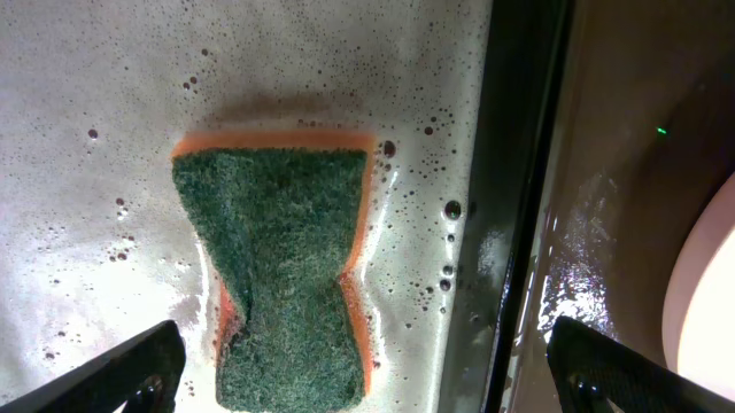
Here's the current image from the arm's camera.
> Estimate the true distance between the surface at <699, 177> and the surface at <311, 64>. I need it in mm. Roughly is fine. Format: JSON
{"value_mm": 124}
> Give the depth of the surface at <379, 270> relative to the camera. I need it in mm. Roughly is fine. Format: JSON
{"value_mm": 123}
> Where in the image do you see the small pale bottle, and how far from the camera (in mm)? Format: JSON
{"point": null, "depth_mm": null}
> Where in the image do you see a green-and-orange sponge, and how far from the camera (in mm)? Format: JSON
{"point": [287, 263], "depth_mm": 102}
